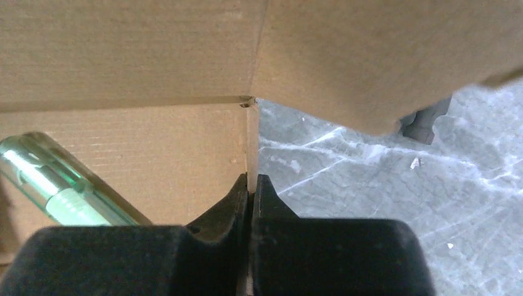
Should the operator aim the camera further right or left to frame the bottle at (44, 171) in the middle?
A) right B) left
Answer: B
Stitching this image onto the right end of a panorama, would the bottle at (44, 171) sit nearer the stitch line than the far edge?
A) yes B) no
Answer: A
